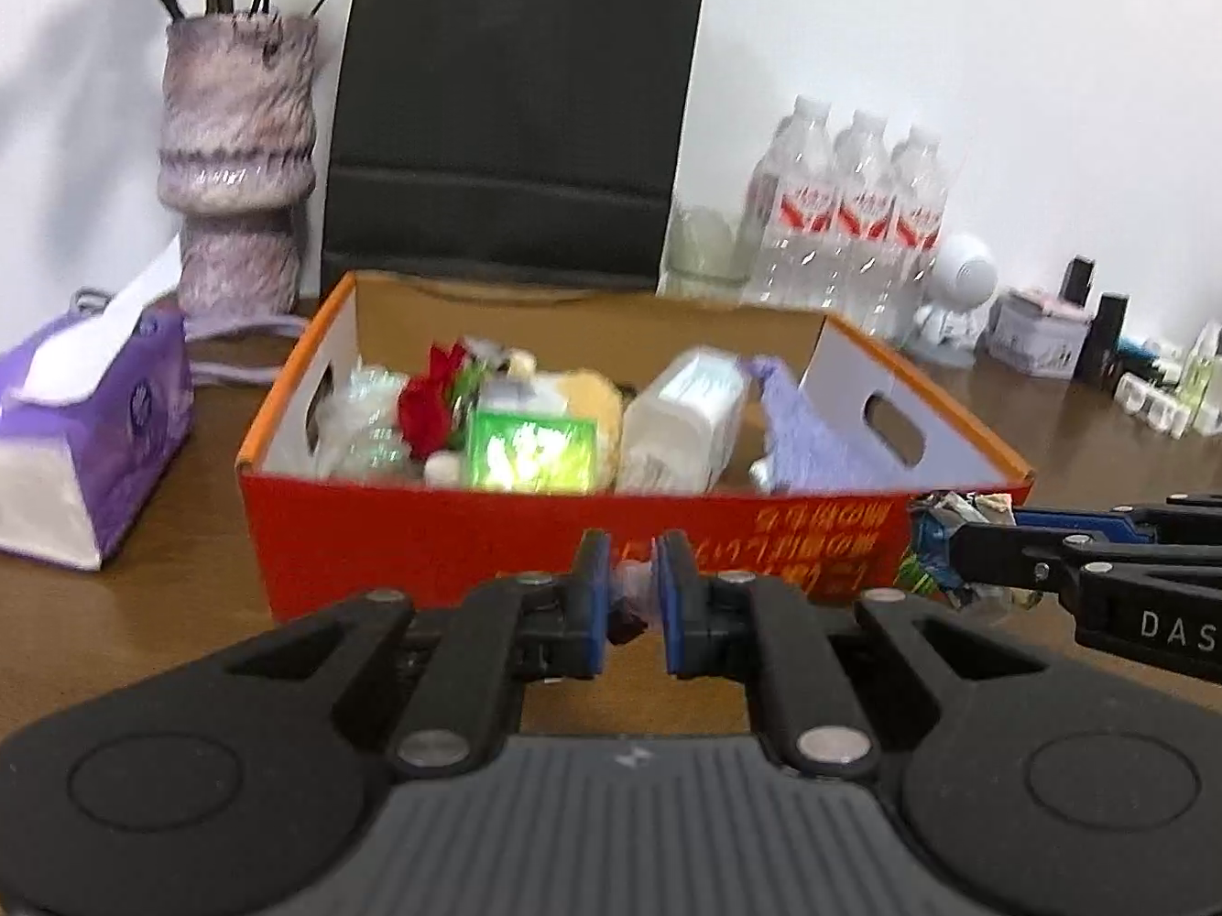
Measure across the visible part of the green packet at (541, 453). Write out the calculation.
Real size ~ 4.7 cm
Opposite edges: (466, 448), (596, 457)
Size in pixels = sqrt((596 - 466)**2 + (457 - 448)**2) = 130 px
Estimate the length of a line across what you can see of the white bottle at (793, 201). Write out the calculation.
Real size ~ 8.1 cm
Opposite edges: (747, 201), (837, 201)
Size in pixels = 837 - 747 = 90 px
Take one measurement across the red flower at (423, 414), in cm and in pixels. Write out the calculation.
Real size ~ 3.2 cm
Opposite edges: (415, 377), (432, 453)
Size in pixels = sqrt((432 - 415)**2 + (453 - 377)**2) = 78 px
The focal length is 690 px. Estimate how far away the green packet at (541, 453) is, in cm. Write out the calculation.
Distance from the camera = focal length * real size / size in pixels = 690 * 4.7 / 130 = 24.9 cm
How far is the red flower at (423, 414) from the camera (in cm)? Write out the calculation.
Distance from the camera = focal length * real size / size in pixels = 690 * 3.2 / 78 = 28.3 cm
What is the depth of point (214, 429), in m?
0.330
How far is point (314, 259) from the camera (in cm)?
52.3
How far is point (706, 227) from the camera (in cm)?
60.2
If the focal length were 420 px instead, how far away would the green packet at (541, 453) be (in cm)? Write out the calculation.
Distance from the camera = focal length * real size / size in pixels = 420 * 4.7 / 130 = 15.2 cm
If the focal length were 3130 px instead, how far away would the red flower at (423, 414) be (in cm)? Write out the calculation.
Distance from the camera = focal length * real size / size in pixels = 3130 * 3.2 / 78 = 128.4 cm
